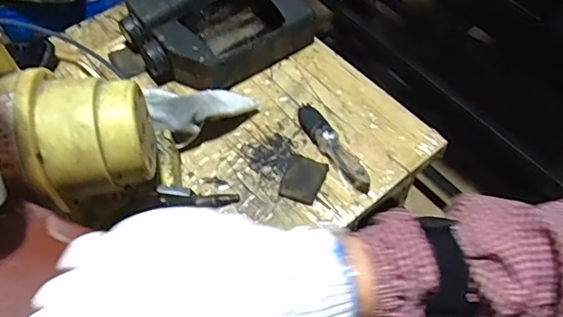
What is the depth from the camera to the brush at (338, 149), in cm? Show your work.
Edges: (300, 107), (368, 191)
Physical size across the view ≈ 13.6 cm
Size in pixels = √((368 - 300)² + (191 - 107)²) = 108 px
Focal length ≈ 480 px
Depth = focal length · physical size / size in pixels = 480 · 13.6 / 108 = 60.4 cm
